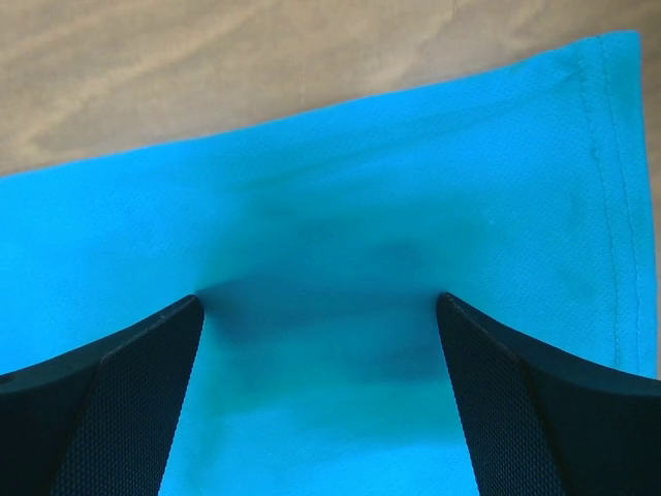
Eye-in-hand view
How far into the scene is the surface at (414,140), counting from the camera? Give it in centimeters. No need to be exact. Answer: The camera is 14 cm from the surface at (414,140).
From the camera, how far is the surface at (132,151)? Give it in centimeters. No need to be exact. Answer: It's about 15 cm away.
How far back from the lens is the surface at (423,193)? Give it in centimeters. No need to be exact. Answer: Around 14 cm.
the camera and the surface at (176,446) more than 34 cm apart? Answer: no
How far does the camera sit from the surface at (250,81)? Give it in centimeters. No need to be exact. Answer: About 14 cm.
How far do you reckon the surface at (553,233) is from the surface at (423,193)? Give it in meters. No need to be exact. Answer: My estimate is 0.05 m.
